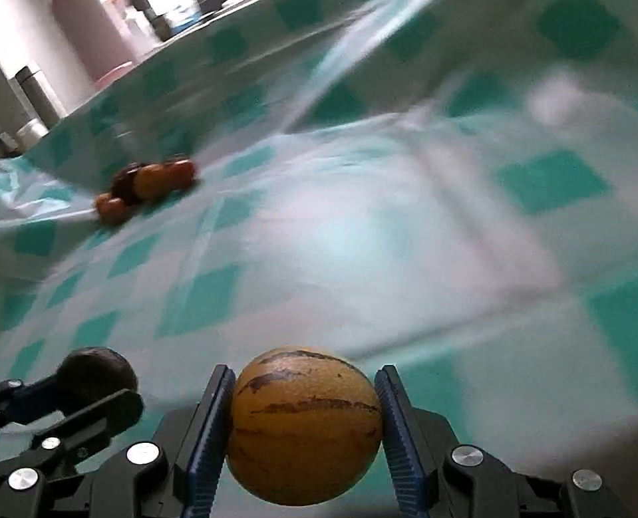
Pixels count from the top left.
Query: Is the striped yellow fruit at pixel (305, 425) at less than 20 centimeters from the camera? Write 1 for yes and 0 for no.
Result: 1
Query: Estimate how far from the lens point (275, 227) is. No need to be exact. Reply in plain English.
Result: Point (275, 227) has a depth from the camera of 29 centimeters.
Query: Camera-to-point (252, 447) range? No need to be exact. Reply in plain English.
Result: The camera is separated from point (252, 447) by 9 centimeters.
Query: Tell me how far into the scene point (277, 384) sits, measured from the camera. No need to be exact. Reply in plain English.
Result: The camera's distance to point (277, 384) comes out to 10 centimeters.
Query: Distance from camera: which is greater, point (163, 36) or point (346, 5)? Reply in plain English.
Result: Out of point (163, 36) and point (346, 5), the one further from the camera is point (163, 36).
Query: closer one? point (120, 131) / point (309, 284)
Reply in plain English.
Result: Of point (120, 131) and point (309, 284), the one in front from the camera's view is point (309, 284).
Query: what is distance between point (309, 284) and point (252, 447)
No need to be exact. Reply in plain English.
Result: A string stretched from point (309, 284) to point (252, 447) would measure 14 centimeters.
